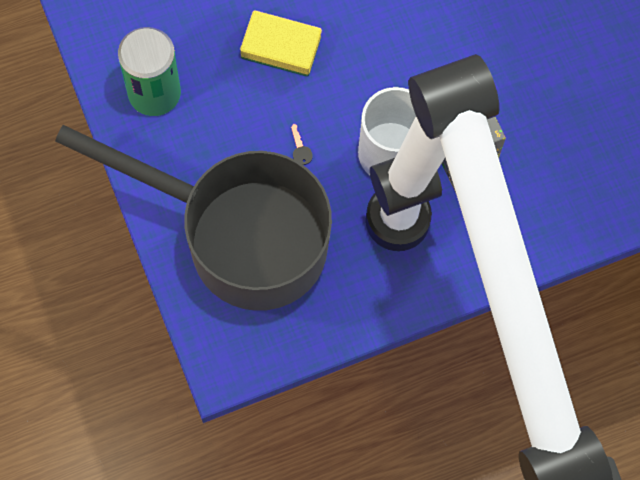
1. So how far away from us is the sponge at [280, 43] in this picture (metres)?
1.89 metres
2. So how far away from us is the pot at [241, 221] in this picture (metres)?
1.84 metres
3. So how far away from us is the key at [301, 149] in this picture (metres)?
1.87 metres
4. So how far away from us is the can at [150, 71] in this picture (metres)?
1.77 metres
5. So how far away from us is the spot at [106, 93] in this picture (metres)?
1.89 metres
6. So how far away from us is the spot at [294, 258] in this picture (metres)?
1.82 metres
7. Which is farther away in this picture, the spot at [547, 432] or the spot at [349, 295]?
The spot at [349, 295]
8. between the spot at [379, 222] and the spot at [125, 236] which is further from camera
The spot at [125, 236]
